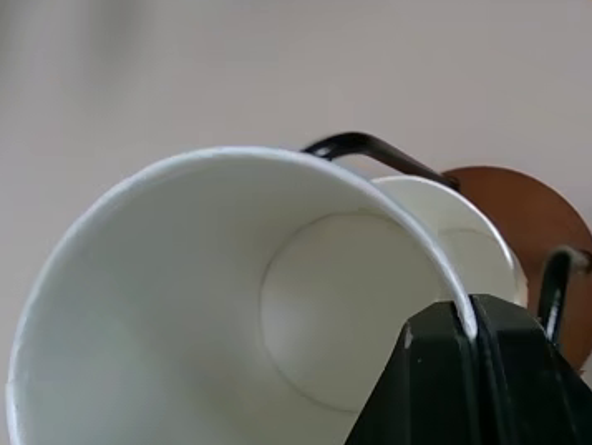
Operator: Give the pixel coordinates of the held cup. (Use 'none' if it's out of view.)
Robot: (184, 369)
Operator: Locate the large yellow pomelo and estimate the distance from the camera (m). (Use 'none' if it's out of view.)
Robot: none
